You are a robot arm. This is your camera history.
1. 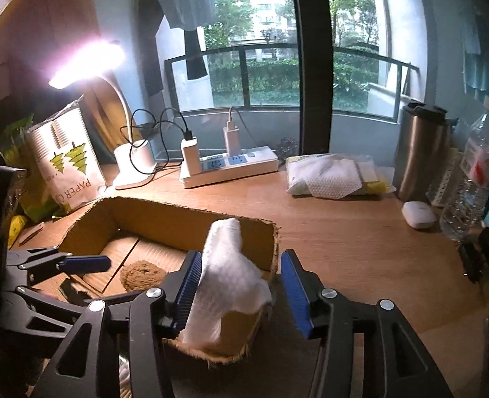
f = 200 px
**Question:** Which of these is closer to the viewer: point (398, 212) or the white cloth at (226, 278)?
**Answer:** The white cloth at (226, 278).

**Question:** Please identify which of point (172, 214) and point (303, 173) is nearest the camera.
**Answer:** Point (172, 214).

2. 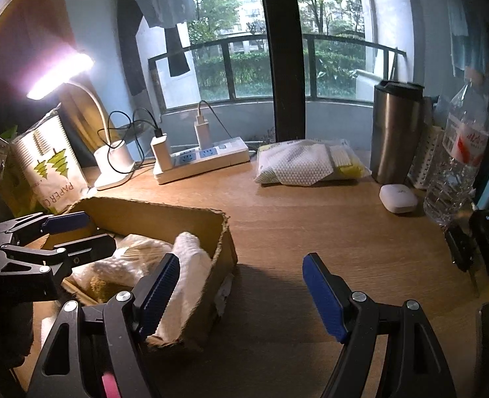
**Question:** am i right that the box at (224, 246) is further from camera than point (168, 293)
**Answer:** Yes.

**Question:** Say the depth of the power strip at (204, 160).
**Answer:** 0.370 m.

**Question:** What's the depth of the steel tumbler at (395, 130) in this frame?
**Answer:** 0.227 m.

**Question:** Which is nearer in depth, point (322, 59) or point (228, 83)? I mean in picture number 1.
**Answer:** Point (322, 59).

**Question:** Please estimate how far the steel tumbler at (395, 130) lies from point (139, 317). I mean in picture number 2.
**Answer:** 0.347 m.

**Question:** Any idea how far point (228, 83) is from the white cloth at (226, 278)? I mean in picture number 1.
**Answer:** 0.501 m.

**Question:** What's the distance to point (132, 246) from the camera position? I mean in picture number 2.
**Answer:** 0.187 m.

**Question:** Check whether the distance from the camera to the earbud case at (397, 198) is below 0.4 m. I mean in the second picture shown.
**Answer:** Yes.

